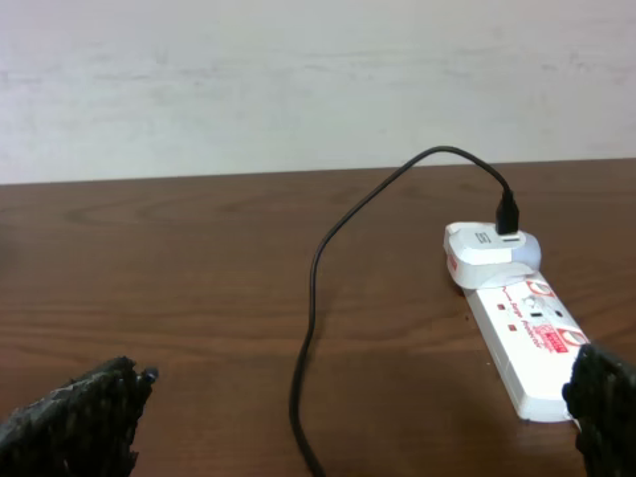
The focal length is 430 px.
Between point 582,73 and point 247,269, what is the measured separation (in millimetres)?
500

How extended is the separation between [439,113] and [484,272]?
32.1 centimetres

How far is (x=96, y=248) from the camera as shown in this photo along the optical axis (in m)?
0.482

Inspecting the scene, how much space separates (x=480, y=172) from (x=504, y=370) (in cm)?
36.1

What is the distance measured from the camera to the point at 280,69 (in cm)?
55.2

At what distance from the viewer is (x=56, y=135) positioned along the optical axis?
23.78 inches

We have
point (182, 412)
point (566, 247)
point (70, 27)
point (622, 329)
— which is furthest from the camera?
point (70, 27)

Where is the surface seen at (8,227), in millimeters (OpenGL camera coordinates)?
(-374, 14, -539)

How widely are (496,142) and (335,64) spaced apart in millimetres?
250

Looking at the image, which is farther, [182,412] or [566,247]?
[566,247]

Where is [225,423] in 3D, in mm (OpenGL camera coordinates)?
(-59, -119, -281)

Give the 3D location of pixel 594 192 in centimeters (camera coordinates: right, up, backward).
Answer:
(34.4, 5.7, -51.2)

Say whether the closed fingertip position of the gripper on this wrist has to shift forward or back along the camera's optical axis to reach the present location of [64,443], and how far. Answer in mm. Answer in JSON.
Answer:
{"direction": "back", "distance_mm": 23}

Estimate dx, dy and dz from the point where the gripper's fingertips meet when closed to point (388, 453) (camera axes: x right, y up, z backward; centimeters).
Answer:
(3.7, -9.4, -15.8)

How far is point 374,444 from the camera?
0.852 feet

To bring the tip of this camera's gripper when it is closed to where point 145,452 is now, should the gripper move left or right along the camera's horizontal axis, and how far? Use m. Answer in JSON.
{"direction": "left", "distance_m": 0.111}

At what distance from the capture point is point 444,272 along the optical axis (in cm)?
39.8

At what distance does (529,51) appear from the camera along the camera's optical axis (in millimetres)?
531

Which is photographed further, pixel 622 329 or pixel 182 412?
pixel 622 329

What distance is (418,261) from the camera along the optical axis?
0.416 m

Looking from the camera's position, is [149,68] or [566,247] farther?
[149,68]

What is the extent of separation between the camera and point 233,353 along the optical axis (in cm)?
33.4

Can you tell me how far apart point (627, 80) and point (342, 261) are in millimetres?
469

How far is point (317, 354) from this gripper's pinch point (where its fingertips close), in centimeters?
23.7

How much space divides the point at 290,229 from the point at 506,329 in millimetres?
261

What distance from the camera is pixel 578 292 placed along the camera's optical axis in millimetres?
361

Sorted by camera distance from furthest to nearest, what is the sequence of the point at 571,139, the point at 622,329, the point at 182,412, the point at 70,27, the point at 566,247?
the point at 571,139, the point at 70,27, the point at 566,247, the point at 622,329, the point at 182,412
